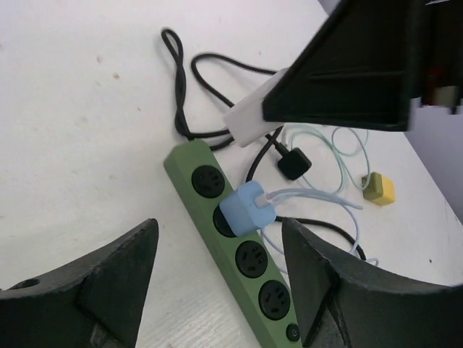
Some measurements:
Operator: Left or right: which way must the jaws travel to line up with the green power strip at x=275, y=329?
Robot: right
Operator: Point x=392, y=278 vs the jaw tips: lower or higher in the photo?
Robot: lower
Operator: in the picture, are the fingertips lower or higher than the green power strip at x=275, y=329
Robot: higher
